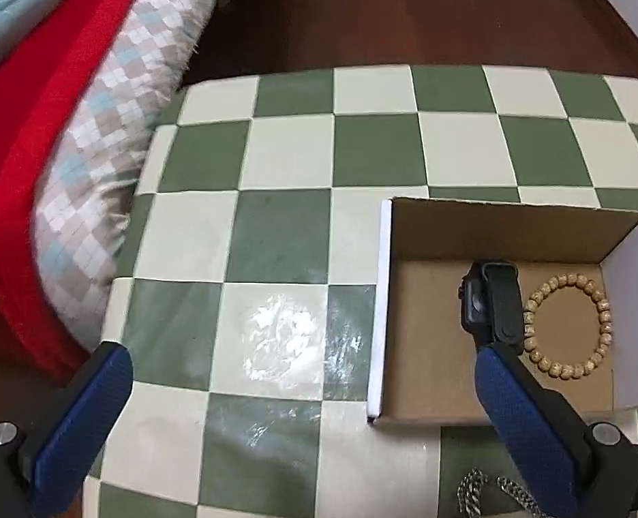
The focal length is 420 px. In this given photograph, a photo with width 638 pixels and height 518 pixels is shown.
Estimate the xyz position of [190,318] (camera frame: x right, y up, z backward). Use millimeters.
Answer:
(-93, -45, -294)

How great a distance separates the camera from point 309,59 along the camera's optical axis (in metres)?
1.062

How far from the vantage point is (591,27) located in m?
1.059

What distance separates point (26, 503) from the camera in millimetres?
47

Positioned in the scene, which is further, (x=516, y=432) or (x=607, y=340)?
(x=607, y=340)

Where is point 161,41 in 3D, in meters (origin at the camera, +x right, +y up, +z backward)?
(-0.205, 0.280, -0.464)

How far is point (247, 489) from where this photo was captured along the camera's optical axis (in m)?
0.240

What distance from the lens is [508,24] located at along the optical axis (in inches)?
42.25

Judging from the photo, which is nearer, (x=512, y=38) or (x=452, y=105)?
(x=452, y=105)

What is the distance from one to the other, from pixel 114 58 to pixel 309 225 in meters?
0.341

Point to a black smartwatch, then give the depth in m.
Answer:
[489, 306], 0.228 m

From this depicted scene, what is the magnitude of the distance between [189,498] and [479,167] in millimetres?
333

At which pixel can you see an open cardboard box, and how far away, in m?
(384, 299), 0.211 m

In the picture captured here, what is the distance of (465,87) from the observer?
1.196 ft

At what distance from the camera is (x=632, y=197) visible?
0.295 metres

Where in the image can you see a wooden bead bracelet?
(568, 328)

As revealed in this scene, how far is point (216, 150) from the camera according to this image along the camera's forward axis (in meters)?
0.361

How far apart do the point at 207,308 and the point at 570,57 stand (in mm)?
1271

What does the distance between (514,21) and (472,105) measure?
1.069 m

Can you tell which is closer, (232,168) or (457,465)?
(457,465)
